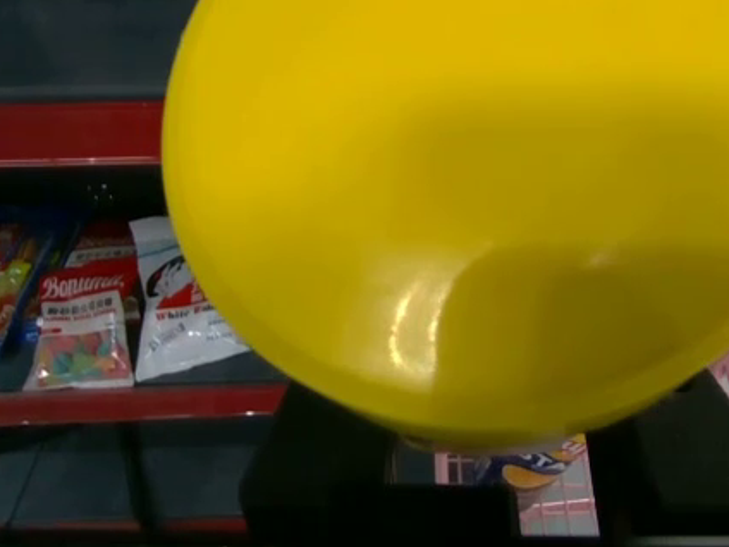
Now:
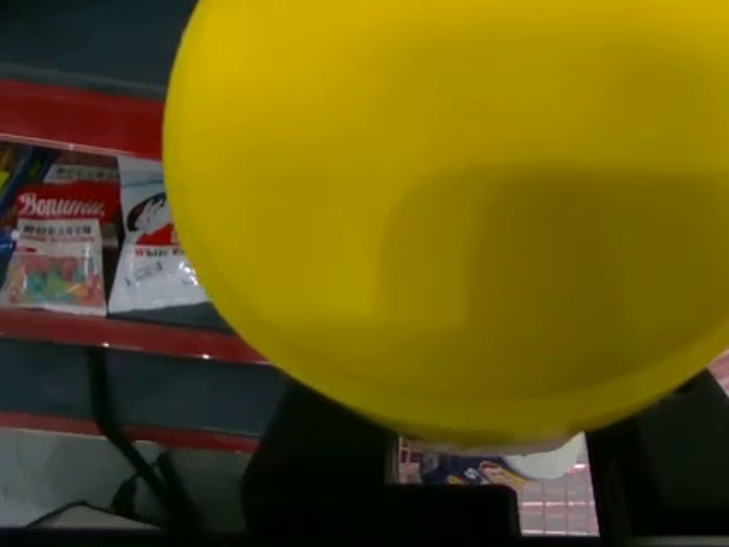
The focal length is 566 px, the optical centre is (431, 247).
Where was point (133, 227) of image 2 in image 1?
[153, 293]
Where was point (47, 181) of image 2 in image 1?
[67, 266]
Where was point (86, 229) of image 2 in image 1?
[108, 301]
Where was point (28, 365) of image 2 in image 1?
[65, 474]
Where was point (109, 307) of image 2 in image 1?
[135, 376]
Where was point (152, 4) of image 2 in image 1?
[139, 27]
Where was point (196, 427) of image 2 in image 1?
[241, 513]
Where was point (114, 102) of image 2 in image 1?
[109, 106]
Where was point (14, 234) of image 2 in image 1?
[39, 321]
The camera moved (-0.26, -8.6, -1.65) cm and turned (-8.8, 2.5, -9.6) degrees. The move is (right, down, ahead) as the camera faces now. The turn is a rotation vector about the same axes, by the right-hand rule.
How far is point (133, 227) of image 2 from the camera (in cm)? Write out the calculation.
In image 1: (153, 293)
Lens distortion: small
Without the rotation = (153, 293) rotated by (8.8, -2.5, 9.6) degrees = (123, 156)
Parallax in y = 156 - 227 = -71 px
Pixels from centre = 156 - 247 = -91 px
Depth = (focal length × move down - pixels from centre × move ahead) / parallax = (566 × (-8.6) - (-91) × (-1.65)) / (-71) = (-4867.6 - 150.15) / (-71) = -5017.75 / (-71) = 70.7 cm
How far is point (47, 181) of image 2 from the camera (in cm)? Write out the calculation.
In image 1: (67, 266)
Lens distortion: small
Without the rotation = (67, 266) rotated by (8.8, -2.5, 9.6) degrees = (35, 112)
Parallax in y = 112 - 181 = -69 px
Pixels from centre = 112 - 247 = -135 px
Depth = (focal length × move down - pixels from centre × move ahead) / parallax = (566 × (-8.6) - (-135) × (-1.65)) / (-69) = (-4867.6 - 222.75) / (-69) = -5090.35 / (-69) = 73.8 cm
